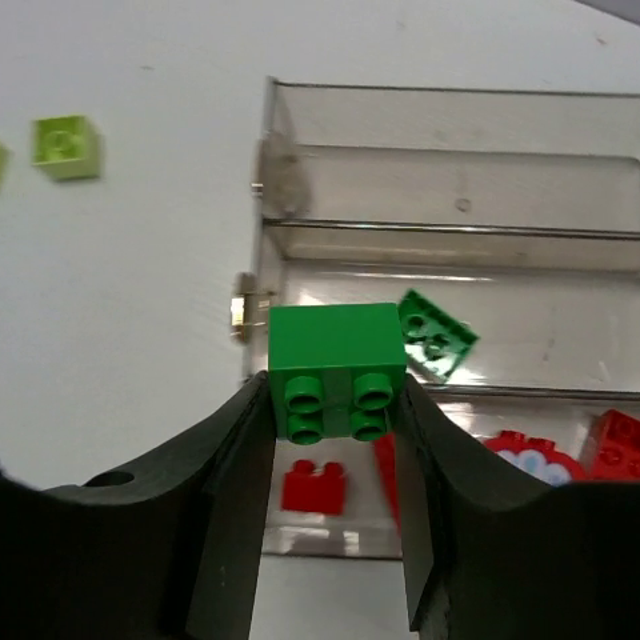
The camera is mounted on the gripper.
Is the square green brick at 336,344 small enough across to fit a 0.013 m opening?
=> no
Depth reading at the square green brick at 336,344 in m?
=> 0.130 m
